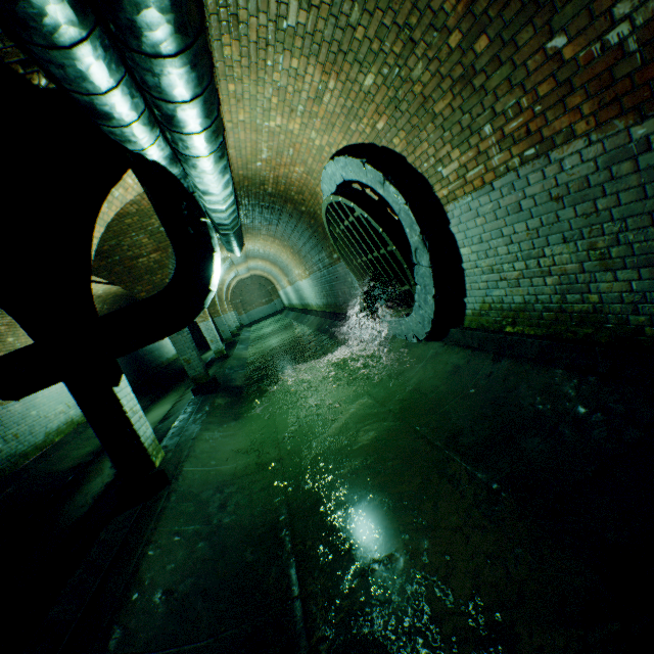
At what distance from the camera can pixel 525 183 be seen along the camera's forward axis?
284 centimetres

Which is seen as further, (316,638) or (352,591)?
(352,591)

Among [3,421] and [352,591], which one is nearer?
[352,591]

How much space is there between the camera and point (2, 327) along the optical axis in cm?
878

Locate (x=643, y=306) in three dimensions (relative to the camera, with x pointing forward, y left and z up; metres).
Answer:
(2.41, -2.33, 0.15)

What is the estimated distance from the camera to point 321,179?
19.5 feet

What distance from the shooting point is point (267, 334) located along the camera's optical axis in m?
21.5

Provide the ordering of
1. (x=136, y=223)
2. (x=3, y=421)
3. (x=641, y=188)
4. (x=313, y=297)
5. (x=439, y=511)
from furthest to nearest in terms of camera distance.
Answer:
(x=313, y=297)
(x=3, y=421)
(x=136, y=223)
(x=439, y=511)
(x=641, y=188)

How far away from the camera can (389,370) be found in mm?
5793

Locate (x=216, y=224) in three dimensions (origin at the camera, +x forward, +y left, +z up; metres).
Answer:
(6.87, 2.33, 2.16)

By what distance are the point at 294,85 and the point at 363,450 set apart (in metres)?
4.64

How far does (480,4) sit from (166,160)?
3.56m

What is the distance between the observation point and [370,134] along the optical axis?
432 centimetres

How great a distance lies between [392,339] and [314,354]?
13.4 ft

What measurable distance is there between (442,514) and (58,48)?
173 inches

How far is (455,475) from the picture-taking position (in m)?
3.05

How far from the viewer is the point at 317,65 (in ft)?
12.1

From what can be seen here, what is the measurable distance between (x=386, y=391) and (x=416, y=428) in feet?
4.22

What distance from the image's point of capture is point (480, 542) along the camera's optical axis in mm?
2346

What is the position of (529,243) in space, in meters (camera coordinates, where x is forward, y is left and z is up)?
(3.08, -1.91, 0.78)

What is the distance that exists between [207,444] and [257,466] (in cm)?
137

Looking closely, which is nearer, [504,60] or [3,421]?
[504,60]

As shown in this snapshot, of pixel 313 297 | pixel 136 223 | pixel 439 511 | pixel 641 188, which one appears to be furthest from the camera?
pixel 313 297
